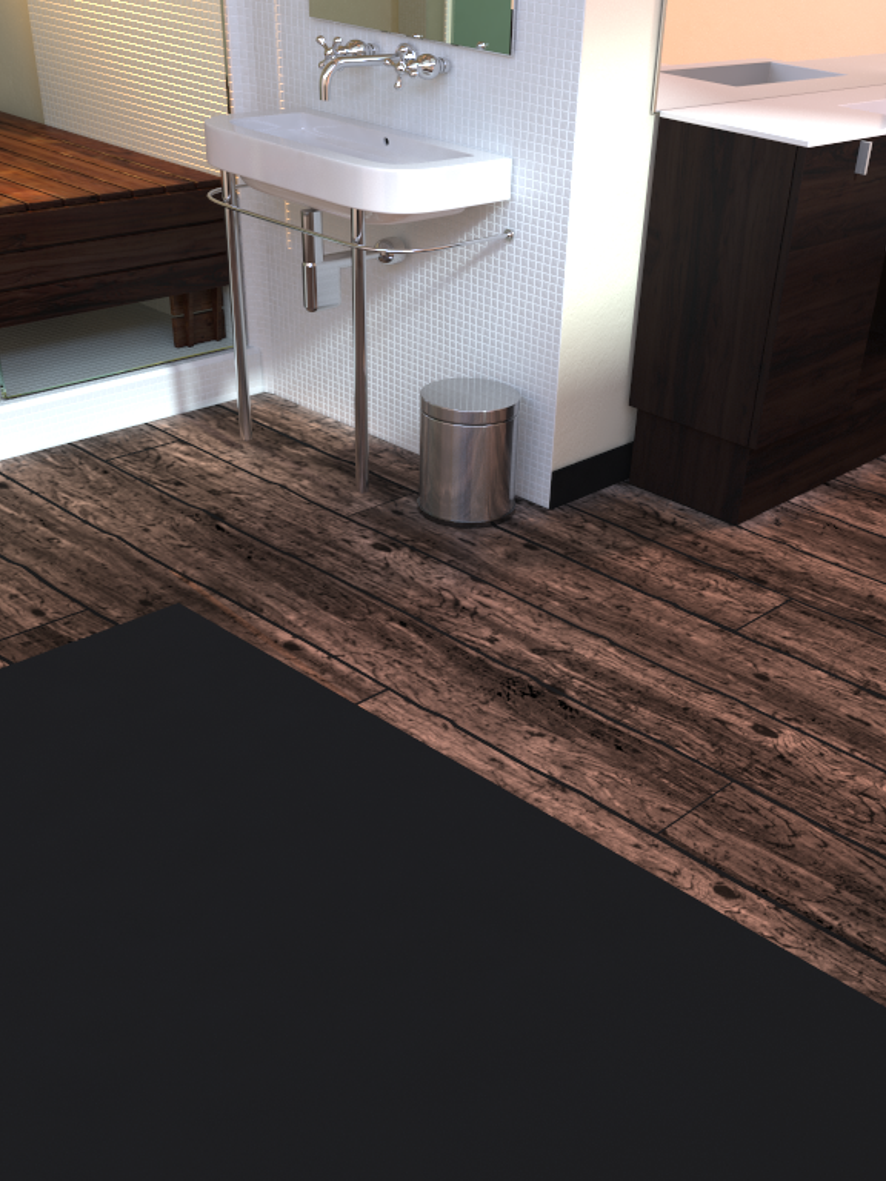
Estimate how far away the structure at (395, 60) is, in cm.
277.4
